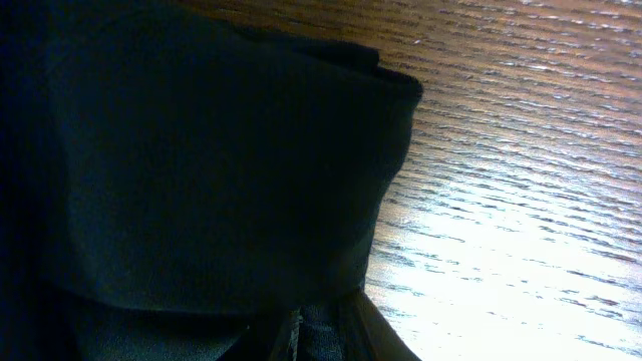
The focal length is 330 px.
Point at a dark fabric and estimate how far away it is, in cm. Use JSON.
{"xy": [206, 136], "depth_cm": 8.1}
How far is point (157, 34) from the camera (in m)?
0.075
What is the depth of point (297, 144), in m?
0.078
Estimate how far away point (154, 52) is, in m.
0.076
